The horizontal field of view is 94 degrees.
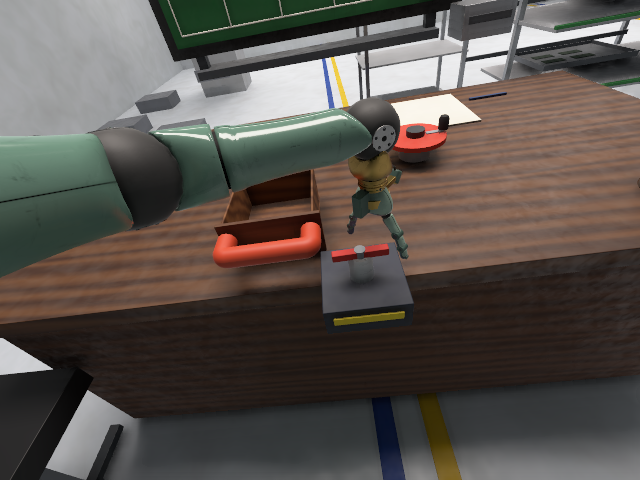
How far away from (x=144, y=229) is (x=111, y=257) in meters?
0.112

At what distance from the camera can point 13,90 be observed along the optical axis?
130.38 inches

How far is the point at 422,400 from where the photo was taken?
1096 mm

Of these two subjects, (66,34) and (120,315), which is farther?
(66,34)

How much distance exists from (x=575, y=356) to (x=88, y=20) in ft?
22.171

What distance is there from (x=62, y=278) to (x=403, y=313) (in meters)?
0.805

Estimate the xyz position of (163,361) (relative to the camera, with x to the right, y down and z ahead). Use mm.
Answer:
(-469, 364, 890)

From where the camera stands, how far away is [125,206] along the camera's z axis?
21.9 centimetres

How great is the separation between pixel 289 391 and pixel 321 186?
73.0cm

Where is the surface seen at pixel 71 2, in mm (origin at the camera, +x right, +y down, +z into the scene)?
(-3566, -3409, 4265)

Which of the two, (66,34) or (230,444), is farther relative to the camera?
(66,34)

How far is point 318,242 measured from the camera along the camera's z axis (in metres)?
0.543

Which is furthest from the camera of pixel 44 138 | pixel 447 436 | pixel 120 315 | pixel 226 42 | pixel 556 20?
pixel 556 20

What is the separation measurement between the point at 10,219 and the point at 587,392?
1509mm

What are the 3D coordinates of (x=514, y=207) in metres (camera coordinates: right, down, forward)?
(0.436, -0.073, 0.667)

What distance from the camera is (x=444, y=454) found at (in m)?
0.969

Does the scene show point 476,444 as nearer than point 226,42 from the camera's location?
Yes

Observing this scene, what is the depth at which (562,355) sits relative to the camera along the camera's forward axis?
3.047 feet

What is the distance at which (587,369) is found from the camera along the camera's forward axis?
1.000 metres

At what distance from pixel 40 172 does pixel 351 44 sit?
167.2 cm

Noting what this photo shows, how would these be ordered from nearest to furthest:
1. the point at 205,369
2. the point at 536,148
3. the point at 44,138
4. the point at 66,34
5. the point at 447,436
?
the point at 44,138
the point at 536,148
the point at 205,369
the point at 447,436
the point at 66,34

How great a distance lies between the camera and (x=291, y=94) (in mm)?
4340

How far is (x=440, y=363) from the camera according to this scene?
94.4cm
